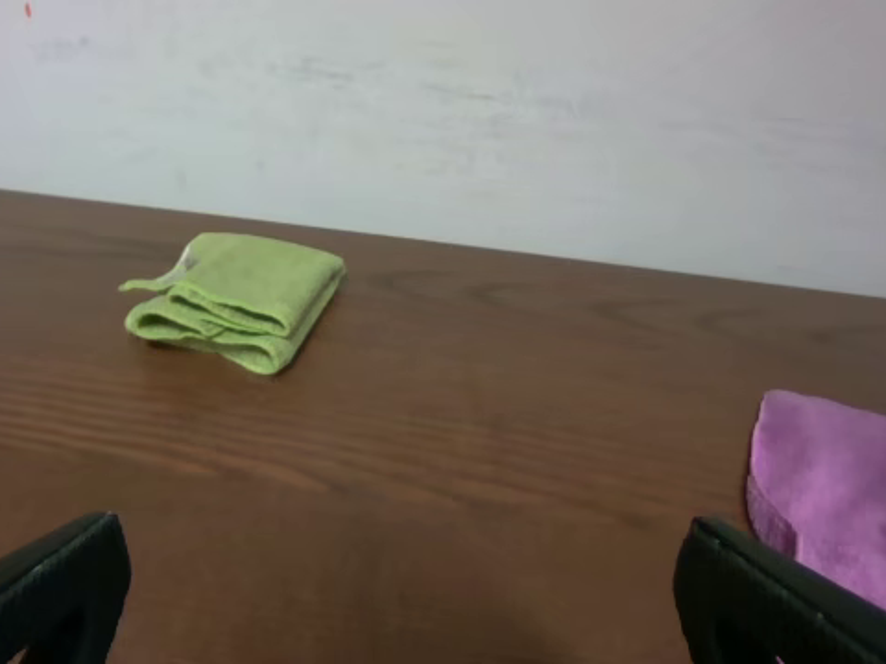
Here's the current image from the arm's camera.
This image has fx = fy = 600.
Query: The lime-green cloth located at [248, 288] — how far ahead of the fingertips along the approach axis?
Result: Roughly 32.4 centimetres.
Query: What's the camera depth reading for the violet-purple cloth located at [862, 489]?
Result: Roughly 36.1 centimetres.
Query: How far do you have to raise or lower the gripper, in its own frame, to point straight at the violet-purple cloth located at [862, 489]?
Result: Down: 17.2 centimetres.
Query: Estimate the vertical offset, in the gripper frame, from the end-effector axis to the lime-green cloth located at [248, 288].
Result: Down: 8.6 centimetres.
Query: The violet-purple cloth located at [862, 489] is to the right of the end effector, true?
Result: Yep.
